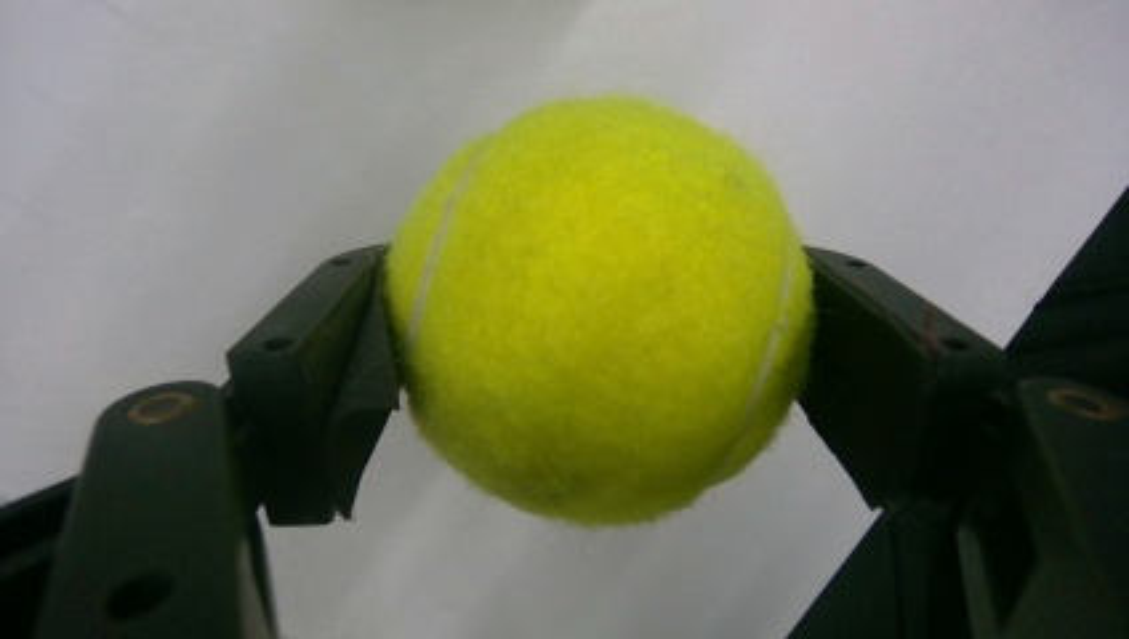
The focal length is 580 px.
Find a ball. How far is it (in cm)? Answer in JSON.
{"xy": [597, 286], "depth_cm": 6.9}
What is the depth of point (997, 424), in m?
0.072
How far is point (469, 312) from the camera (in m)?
0.074
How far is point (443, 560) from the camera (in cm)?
19.4
